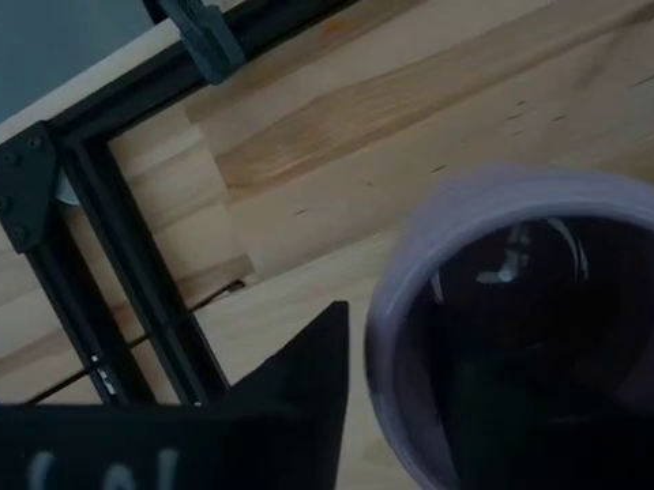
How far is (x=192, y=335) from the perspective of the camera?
0.894 feet

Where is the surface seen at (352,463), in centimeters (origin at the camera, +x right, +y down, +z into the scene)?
(1.3, 11.1, 22.1)

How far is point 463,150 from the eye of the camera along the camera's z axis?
217 mm

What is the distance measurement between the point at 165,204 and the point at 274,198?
69 millimetres

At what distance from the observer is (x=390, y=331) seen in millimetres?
91

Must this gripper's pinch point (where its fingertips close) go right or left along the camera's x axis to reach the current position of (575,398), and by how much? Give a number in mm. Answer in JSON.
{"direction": "right", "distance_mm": 18}

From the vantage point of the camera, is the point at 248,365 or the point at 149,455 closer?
the point at 149,455

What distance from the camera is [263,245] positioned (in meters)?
0.256

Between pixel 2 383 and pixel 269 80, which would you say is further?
pixel 2 383

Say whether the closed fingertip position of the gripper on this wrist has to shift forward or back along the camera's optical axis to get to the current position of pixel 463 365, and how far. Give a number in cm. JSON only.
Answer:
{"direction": "back", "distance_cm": 3.1}

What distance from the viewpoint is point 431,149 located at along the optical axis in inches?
8.72

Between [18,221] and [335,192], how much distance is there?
0.612 feet

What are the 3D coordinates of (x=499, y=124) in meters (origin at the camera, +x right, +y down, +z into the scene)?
(0.084, -0.059, 0.211)

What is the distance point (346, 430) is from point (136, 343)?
0.154 m

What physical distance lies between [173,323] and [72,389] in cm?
11.4

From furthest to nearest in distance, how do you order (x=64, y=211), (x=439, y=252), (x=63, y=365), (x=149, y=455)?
(x=63, y=365)
(x=64, y=211)
(x=439, y=252)
(x=149, y=455)

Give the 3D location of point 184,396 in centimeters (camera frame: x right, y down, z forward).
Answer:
(-8.5, 9.1, 26.8)

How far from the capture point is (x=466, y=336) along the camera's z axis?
0.084m

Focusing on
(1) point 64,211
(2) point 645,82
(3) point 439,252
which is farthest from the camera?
(1) point 64,211

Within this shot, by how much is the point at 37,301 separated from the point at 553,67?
343mm

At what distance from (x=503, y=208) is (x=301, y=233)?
0.171m

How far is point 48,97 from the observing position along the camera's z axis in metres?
0.268

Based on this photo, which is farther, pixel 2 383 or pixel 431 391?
pixel 2 383

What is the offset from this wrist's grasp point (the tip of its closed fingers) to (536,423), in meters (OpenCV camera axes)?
(0.010, 0.003, -0.053)

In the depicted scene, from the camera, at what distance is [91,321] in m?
0.279

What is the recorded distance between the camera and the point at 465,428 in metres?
0.079

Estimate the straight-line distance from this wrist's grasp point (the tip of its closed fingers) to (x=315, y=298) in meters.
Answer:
0.101
